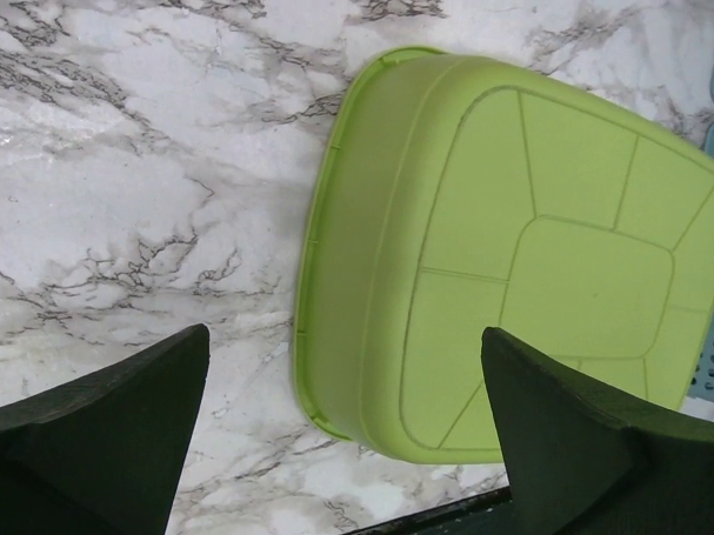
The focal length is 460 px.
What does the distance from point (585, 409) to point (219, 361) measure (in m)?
0.240

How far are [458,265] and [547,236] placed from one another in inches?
2.63

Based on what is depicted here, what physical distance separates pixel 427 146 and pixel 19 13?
0.198 metres

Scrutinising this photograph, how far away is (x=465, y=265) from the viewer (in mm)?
250

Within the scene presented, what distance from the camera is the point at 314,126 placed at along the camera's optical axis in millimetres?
283

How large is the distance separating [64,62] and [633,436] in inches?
10.67

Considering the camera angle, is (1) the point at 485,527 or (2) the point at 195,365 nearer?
(2) the point at 195,365

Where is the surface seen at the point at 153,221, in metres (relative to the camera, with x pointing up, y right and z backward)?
(0.025, -0.111, -0.253)

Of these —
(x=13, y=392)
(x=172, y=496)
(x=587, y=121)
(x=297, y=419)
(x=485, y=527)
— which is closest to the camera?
(x=172, y=496)

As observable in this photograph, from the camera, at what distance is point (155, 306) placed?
261mm

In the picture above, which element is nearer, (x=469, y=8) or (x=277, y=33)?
(x=277, y=33)

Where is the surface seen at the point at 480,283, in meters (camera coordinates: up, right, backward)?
(-0.009, 0.069, -0.258)

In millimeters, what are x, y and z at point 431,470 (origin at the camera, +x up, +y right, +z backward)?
(-167, 61, -373)

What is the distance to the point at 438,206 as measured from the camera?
0.236 m

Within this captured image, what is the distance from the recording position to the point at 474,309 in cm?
25.9

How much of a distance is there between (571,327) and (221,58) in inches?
10.50

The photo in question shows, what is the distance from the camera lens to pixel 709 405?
0.557 metres

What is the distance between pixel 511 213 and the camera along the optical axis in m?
0.258

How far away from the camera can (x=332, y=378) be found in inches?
10.69

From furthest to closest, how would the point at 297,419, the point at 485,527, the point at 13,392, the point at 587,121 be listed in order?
the point at 485,527 → the point at 297,419 → the point at 587,121 → the point at 13,392

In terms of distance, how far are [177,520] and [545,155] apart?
315mm

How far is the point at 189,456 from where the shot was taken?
0.931ft

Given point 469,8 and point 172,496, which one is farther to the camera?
point 469,8
